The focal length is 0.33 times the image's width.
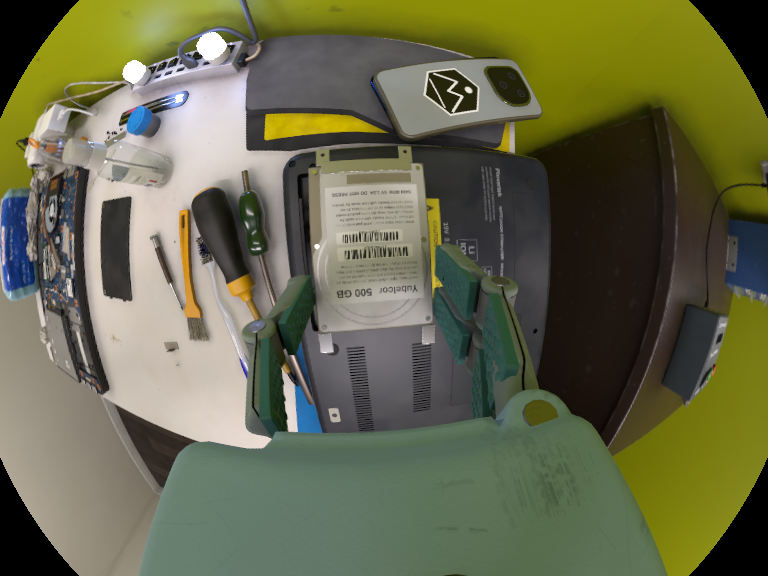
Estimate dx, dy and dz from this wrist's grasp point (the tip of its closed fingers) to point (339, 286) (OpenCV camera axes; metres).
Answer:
(-0.021, -0.006, 0.012)

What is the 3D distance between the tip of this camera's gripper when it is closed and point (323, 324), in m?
0.037

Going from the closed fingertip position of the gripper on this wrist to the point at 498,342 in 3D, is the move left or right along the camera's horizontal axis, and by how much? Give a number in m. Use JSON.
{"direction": "right", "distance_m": 0.036}

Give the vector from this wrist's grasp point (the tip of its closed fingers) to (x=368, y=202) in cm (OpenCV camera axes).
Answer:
(-0.4, -5.4, 0.9)

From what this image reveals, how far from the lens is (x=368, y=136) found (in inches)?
7.67

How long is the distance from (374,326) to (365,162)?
0.098 m

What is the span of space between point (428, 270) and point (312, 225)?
0.073 metres

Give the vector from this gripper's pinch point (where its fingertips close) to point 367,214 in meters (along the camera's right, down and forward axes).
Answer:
(-0.005, -0.047, 0.010)

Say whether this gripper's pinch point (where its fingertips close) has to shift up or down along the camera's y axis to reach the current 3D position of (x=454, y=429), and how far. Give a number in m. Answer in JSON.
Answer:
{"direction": "down", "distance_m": 0.021}

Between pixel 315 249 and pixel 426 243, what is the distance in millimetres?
65

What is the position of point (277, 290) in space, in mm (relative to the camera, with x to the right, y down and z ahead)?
(-97, 2, 217)

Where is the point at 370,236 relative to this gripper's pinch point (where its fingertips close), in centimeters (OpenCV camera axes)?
(-0.3, -3.4, 1.1)

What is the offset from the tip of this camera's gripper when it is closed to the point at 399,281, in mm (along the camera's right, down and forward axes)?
(14, -9, 15)

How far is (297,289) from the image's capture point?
121 mm

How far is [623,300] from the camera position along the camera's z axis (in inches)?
8.46

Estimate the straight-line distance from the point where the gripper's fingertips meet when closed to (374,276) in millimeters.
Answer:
18

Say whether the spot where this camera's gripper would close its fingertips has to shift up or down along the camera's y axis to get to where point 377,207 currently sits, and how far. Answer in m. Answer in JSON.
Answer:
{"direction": "up", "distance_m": 0.051}

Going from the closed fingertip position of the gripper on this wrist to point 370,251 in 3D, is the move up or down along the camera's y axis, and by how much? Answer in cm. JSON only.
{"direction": "up", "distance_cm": 2.6}

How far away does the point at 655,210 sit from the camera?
0.159 m

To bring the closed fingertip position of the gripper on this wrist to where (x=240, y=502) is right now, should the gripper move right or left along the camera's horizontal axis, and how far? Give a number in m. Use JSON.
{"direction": "left", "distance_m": 0.016}
